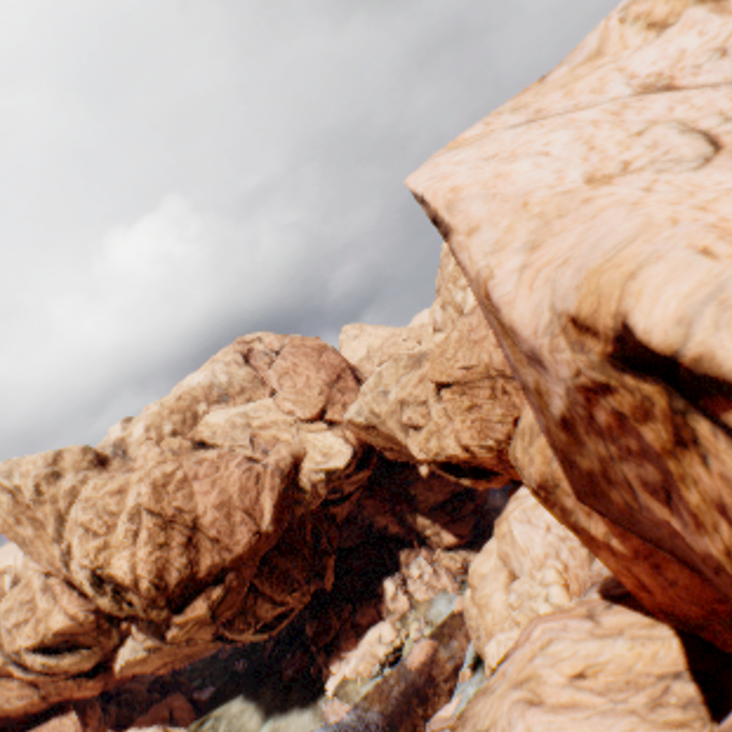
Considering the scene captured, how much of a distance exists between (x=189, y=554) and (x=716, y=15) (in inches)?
2870

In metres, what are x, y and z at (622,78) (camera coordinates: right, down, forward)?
(5.18, -5.88, 14.97)

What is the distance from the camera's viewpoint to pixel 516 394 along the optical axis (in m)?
68.3

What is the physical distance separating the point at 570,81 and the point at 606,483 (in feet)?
30.7

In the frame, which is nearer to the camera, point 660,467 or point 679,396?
point 679,396

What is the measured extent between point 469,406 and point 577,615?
42.9 metres

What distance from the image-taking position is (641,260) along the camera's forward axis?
9.05 m

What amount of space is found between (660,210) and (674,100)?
4.60 meters

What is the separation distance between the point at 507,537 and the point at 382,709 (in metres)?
27.4

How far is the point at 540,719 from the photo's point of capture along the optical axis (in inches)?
857

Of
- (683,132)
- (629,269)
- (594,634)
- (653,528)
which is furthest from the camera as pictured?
(594,634)

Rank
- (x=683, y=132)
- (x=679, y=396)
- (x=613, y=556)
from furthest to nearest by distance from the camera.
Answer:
1. (x=613, y=556)
2. (x=683, y=132)
3. (x=679, y=396)

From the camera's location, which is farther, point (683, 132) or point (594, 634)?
point (594, 634)

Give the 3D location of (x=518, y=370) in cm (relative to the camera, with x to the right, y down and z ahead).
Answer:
(225, -2, 1161)

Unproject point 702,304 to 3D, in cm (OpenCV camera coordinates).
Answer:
(336, -68, 785)

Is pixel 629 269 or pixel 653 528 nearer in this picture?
pixel 629 269

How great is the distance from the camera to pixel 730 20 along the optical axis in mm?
14519

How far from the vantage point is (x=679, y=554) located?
11448 millimetres

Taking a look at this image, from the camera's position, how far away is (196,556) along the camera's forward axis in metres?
78.9

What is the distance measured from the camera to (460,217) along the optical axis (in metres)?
12.0

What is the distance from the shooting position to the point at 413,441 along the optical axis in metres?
74.8

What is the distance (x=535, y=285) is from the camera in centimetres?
1029

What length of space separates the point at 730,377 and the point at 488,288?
426 cm
